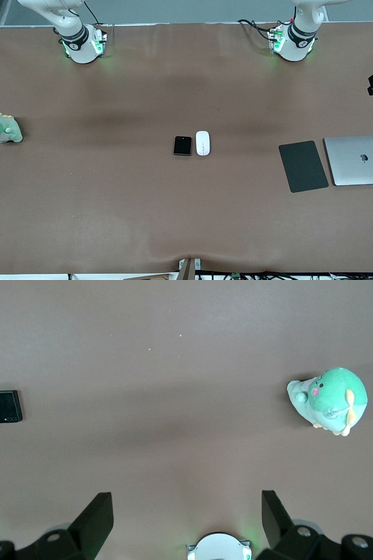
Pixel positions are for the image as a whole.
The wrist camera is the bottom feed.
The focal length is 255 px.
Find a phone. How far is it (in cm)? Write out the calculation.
Location: (6, 406)
Edges: (7, 390), (7, 422)
Apparent size = 422 - 390 = 32 px
Real size ≈ 8.5 cm
Distance = focal length × real size / apparent size = 255 × 8.5 / 32 = 67.7 cm
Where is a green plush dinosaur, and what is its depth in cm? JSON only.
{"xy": [330, 400], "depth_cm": 47.0}
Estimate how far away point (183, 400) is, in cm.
64.8
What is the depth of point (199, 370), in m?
0.63
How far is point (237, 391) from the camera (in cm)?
64.0
